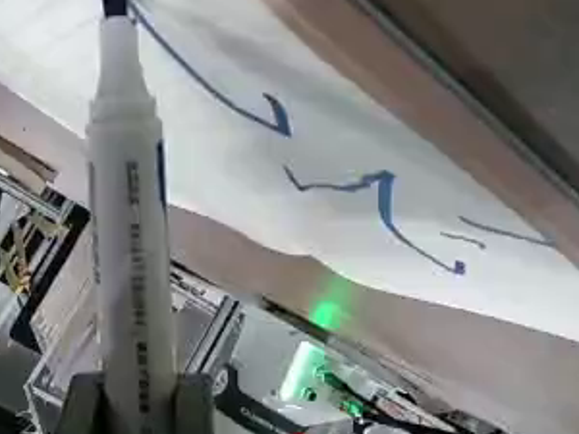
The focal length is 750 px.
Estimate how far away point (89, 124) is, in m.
0.134
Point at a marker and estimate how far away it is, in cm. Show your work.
Position in the image: (122, 130)
Edges: (97, 286), (168, 282)
Apparent size = sqrt((168 - 97)^2 + (286 - 282)^2) = 71 px
Real size ≈ 1.3 cm
Depth = focal length * real size / apparent size = 750 * 1.3 / 71 = 13.7 cm
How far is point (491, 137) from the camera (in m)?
0.119
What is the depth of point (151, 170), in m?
0.134
